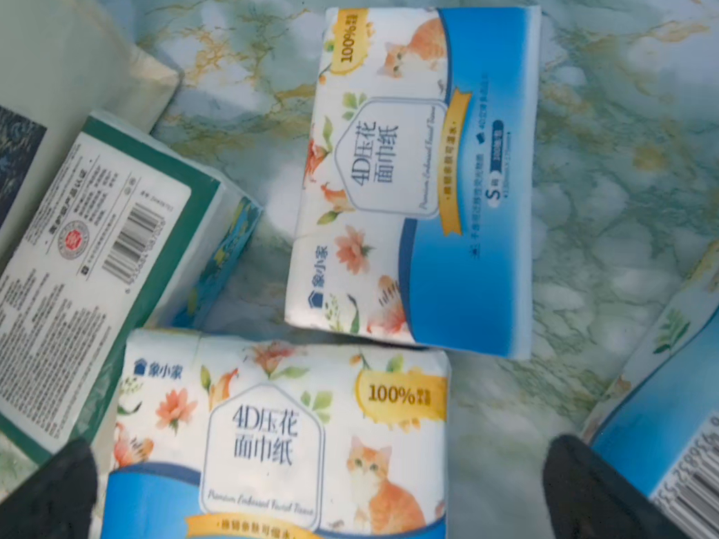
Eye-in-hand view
<question>Give me the side offset to the blue-and-white cat-print pack at <280, 471>, measured from the fingertips. Report lengths in mm. A rough figure will do.</question>
<answer>Left by 11mm</answer>
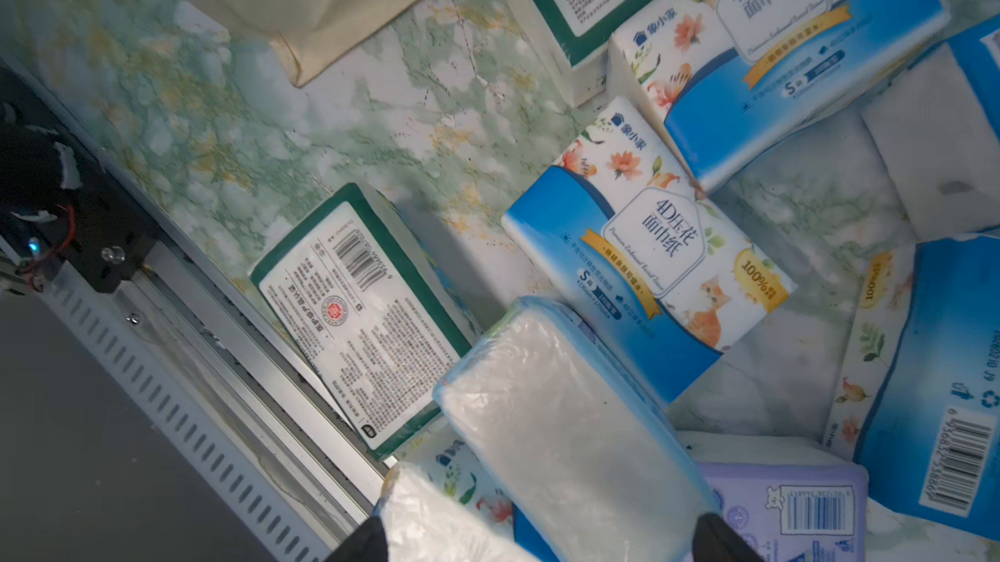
<question>Give me the side offset to the white-faced tissue pack at <565, 448>, measured from the fingertips. Report lengths in mm. A rough figure will do.</question>
<answer>Right by 12mm</answer>
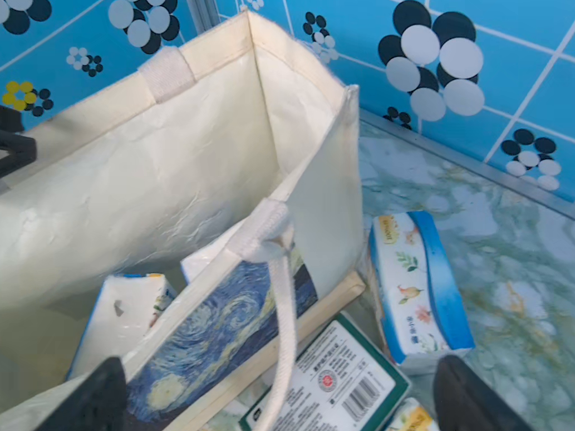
<question>Give me the side offset to the handle at <286, 318>, measured from the fingertips. Report lengths in mm. A rough figure will do.</question>
<answer>Right by 8mm</answer>
